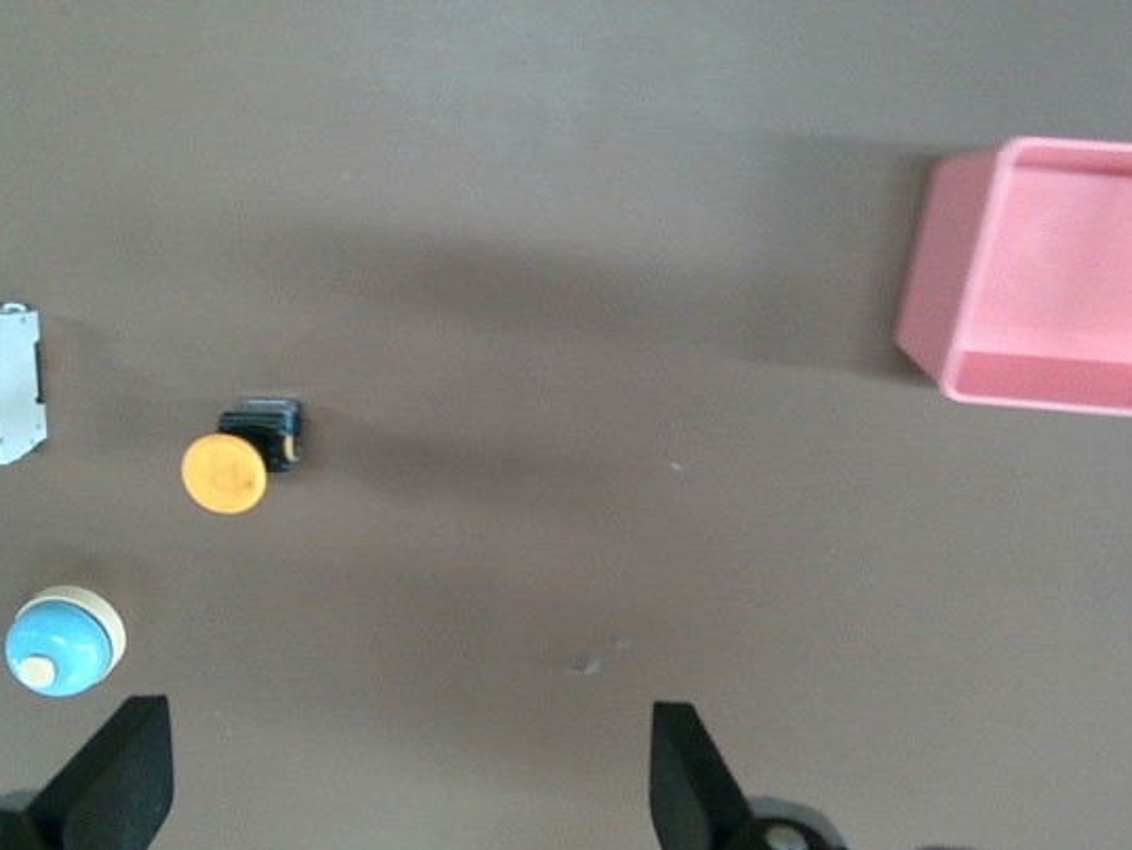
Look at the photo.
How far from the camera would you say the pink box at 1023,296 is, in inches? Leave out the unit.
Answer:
15.9
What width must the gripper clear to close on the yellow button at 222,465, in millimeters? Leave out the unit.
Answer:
40
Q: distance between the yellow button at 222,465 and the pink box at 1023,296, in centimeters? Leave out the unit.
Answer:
40.1
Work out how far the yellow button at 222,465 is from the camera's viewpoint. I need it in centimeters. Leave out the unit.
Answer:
37.7
